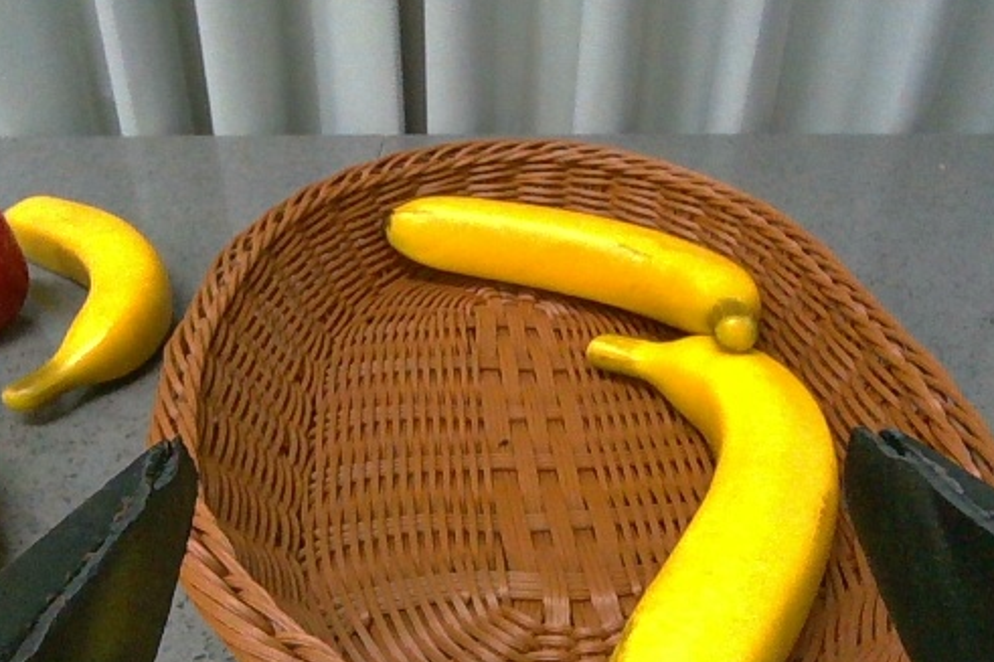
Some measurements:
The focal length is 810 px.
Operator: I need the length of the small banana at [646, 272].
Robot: around 6.9 inches
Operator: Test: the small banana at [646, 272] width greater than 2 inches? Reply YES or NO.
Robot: NO
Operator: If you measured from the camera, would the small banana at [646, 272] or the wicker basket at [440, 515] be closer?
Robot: That's the wicker basket.
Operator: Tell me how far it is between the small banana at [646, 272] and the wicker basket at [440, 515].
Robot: approx 5.6 inches
